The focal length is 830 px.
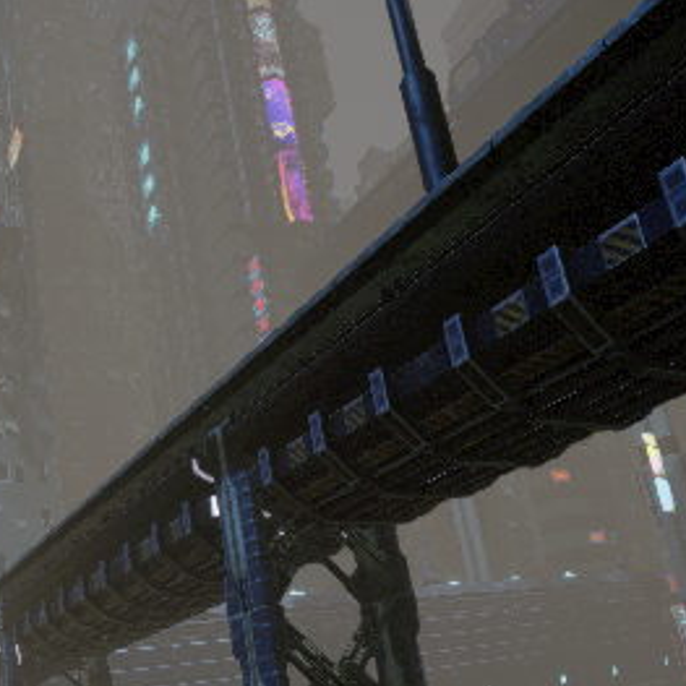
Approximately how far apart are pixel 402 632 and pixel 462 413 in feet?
16.8

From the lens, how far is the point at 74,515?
16045 mm

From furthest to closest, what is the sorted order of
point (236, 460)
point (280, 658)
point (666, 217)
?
point (236, 460) → point (280, 658) → point (666, 217)

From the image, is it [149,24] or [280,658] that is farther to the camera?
[149,24]

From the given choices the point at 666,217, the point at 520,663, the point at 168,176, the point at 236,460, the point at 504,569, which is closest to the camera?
the point at 666,217

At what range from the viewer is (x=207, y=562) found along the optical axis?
14.2 m

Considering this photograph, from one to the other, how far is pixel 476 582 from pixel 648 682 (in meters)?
16.3

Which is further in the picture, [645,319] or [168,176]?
[168,176]

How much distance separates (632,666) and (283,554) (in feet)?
172

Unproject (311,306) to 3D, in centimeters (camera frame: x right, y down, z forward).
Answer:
(-39, -36, 1013)

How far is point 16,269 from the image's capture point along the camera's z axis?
59040 millimetres

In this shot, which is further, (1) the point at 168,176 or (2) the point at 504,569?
(1) the point at 168,176

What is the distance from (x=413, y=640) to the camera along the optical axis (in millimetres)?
12945

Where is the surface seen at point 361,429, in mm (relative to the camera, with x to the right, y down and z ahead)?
(216, 1146, 10526)

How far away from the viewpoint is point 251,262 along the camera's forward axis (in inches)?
2646

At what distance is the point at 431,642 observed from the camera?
155ft

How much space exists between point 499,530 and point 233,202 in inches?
1410

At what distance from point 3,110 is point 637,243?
202 ft

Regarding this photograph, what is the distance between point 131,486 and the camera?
15349mm

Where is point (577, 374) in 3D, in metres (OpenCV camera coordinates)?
(2.38, 0.39, 8.74)

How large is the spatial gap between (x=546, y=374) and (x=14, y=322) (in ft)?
169

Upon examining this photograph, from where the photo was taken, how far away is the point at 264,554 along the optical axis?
12066 millimetres

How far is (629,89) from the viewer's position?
7.91m
